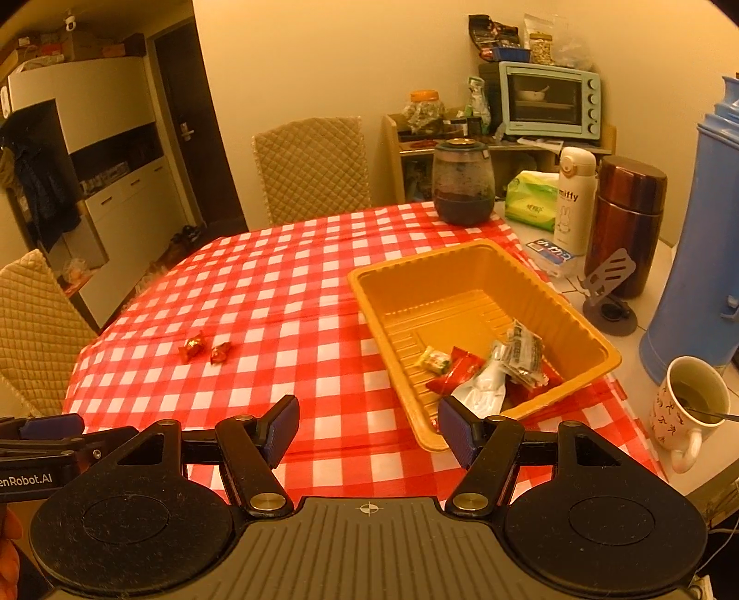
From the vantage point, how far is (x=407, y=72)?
1.167m

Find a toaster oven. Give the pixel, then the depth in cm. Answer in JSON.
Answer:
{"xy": [550, 99], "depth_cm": 98.8}

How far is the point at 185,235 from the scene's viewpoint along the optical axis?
277.2 centimetres

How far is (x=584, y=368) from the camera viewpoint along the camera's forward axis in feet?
1.000

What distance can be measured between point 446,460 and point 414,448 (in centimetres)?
3.3

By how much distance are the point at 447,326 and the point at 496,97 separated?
1094 mm

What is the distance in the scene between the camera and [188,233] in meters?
2.816

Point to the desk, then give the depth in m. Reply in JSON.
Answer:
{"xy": [287, 296], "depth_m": 0.541}

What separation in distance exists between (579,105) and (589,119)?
0.222ft

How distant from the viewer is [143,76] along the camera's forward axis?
79.51 inches

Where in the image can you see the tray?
(596, 365)

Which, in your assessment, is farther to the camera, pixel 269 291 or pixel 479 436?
pixel 269 291

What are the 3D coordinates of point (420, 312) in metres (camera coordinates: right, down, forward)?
(0.068, -0.009, 0.457)

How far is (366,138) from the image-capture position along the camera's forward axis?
134.7 cm

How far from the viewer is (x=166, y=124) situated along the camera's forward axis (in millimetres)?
2401

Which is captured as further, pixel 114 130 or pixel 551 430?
pixel 114 130

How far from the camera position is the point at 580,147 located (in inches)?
40.88

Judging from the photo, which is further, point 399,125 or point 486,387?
point 399,125

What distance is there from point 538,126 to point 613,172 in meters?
0.917

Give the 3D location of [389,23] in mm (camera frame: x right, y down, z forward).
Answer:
(84, -1223, 1036)
